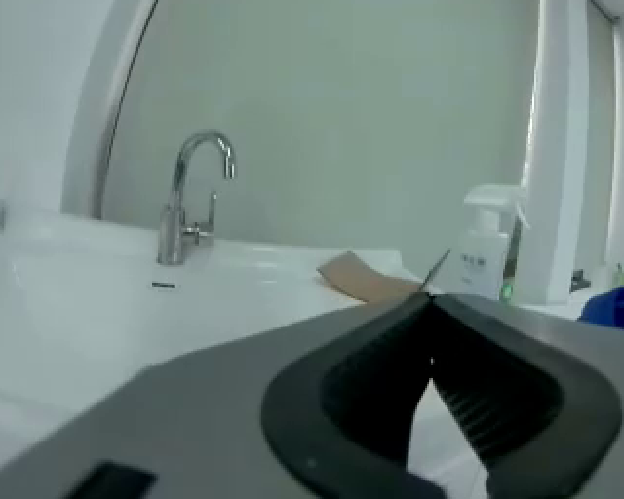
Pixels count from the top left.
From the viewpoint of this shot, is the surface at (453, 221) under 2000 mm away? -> Yep
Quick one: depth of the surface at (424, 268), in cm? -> Looks like 107.4 cm.
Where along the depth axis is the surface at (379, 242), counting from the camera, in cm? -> That's 99.2 cm.
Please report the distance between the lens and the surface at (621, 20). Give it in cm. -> The surface at (621, 20) sits about 94.4 cm away.
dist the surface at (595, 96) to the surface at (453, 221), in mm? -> That's roughly 1512 mm.
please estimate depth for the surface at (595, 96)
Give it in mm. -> Depth: 1113 mm.
